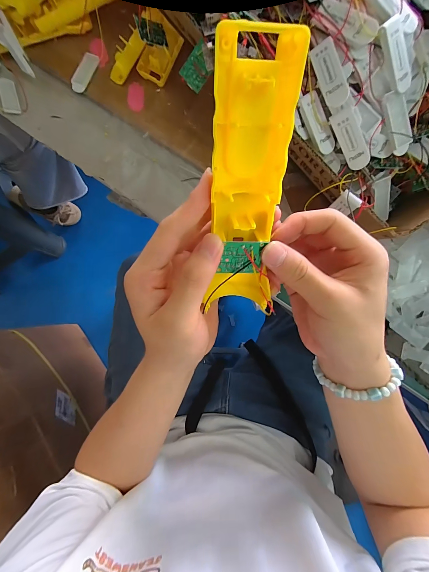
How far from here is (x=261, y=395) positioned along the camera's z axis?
45.6cm

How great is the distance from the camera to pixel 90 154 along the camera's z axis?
35.3 centimetres

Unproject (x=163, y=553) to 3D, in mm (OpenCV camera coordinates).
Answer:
(-44, 229, 216)

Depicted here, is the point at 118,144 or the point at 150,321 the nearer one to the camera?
the point at 150,321

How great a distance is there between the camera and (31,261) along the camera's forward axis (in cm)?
105.4

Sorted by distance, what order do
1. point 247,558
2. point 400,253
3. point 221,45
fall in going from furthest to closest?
1. point 400,253
2. point 247,558
3. point 221,45

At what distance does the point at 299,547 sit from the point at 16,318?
1.306 m

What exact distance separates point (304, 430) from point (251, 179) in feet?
1.367

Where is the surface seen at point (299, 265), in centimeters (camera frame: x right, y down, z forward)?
(5.6, -1.3, 16.4)

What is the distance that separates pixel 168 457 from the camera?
0.350 m

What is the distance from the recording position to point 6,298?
3.453 feet

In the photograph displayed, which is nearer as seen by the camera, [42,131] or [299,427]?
[42,131]

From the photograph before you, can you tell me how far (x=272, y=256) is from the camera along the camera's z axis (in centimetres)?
16.3

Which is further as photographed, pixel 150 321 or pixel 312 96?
pixel 312 96

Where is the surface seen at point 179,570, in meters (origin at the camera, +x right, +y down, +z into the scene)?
(-0.028, 0.226, 0.201)

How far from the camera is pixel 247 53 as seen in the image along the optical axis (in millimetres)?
231

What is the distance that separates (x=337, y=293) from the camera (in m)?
0.163

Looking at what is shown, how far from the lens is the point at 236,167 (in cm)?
15.2

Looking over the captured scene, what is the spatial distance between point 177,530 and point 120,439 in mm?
105

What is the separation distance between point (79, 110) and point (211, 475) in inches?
20.84

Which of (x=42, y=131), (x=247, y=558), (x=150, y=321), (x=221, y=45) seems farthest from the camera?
(x=42, y=131)

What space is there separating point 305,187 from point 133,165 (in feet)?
0.791

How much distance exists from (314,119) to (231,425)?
0.409 meters
